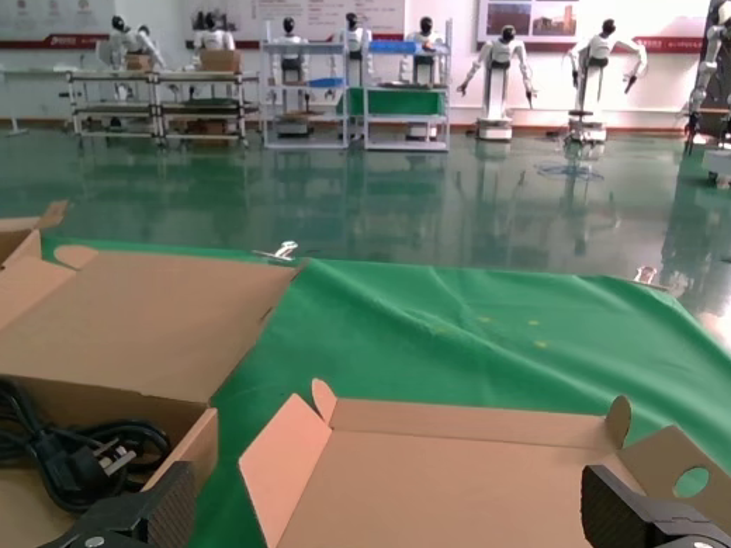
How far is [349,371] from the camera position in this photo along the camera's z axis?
556mm

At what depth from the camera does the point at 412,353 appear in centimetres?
58.6

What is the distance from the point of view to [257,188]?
13.120 ft

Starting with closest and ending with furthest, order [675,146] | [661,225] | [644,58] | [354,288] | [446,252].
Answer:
[354,288]
[446,252]
[661,225]
[644,58]
[675,146]

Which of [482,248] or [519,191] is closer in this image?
[482,248]

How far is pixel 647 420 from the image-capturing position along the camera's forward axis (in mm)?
481

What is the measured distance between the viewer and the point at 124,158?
486.5cm

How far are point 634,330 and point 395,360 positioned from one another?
0.949 feet

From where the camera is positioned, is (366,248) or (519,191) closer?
(366,248)

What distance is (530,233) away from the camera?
310.3 centimetres

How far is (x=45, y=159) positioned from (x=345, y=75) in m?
2.77

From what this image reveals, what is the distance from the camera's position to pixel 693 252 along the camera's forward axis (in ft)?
9.22

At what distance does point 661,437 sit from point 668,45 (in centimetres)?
594.1

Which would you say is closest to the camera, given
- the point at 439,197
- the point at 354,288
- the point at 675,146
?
the point at 354,288

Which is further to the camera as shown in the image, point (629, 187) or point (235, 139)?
point (235, 139)

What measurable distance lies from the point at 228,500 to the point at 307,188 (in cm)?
371.1

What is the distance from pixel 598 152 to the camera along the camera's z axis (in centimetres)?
486.9

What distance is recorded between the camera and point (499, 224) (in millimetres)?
3264

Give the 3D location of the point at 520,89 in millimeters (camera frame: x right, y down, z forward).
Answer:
(1575, -1874, 5484)

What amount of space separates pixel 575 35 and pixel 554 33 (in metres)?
0.21

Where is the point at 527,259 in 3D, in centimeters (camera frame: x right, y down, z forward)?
(82.1, -7.5, 277.7)

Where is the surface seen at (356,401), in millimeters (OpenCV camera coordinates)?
(-8, 112, 490)

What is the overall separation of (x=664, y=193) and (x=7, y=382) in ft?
13.62
